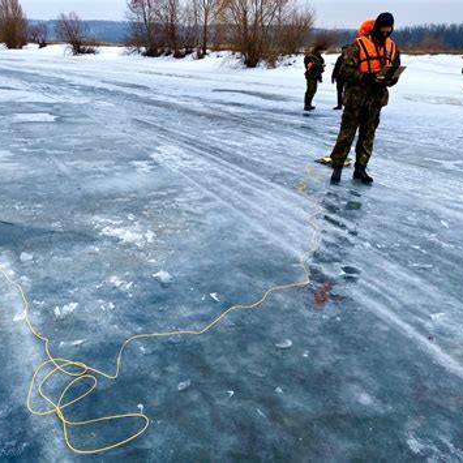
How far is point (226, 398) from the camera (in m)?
2.365
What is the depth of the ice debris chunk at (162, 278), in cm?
352.3
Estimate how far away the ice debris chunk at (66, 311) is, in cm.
307.1
